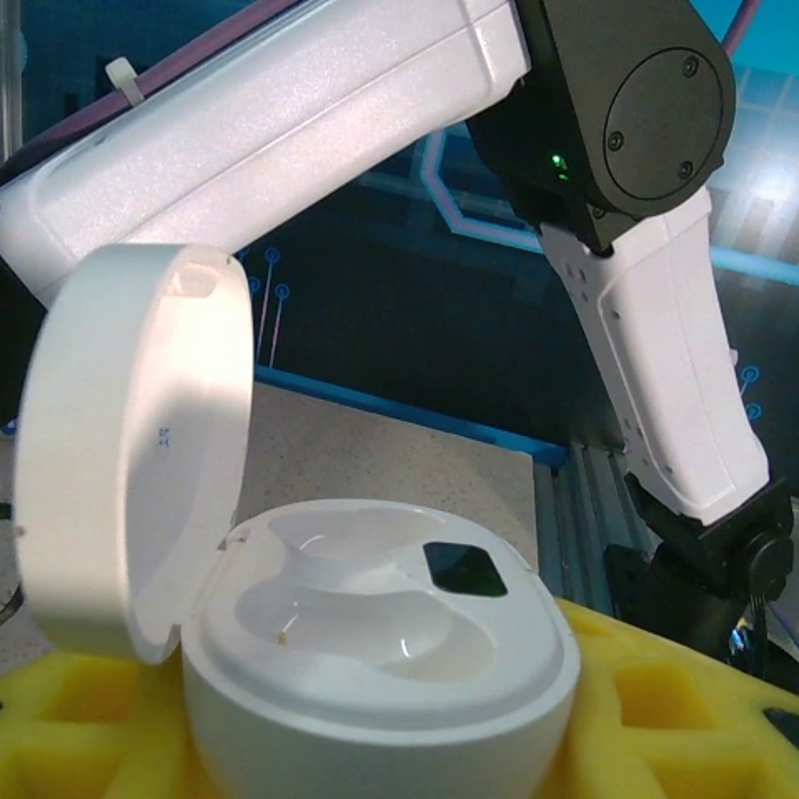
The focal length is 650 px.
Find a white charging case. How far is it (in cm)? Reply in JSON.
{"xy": [377, 650], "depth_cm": 5.9}
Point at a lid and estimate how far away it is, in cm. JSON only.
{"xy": [95, 570], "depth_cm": 4.8}
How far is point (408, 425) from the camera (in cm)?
70.3
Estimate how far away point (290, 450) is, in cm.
60.3
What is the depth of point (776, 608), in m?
0.52
